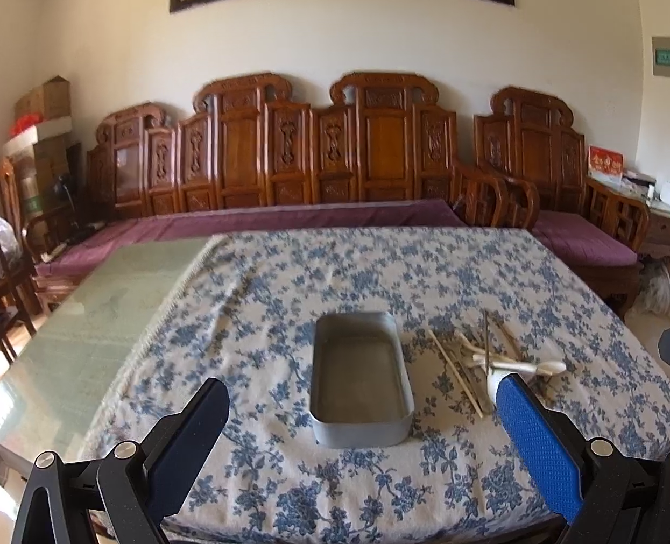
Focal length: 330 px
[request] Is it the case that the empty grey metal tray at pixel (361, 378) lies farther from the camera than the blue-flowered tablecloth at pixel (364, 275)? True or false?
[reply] False.
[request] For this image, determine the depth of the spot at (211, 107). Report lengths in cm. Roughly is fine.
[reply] Approximately 146 cm.
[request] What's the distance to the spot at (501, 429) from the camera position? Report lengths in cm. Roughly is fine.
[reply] Roughly 36 cm from the viewpoint.
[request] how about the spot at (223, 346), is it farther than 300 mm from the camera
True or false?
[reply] True.
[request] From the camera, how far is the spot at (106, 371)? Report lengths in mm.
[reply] 470 mm or so.
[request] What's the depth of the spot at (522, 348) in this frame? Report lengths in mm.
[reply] Somewhere near 487 mm.
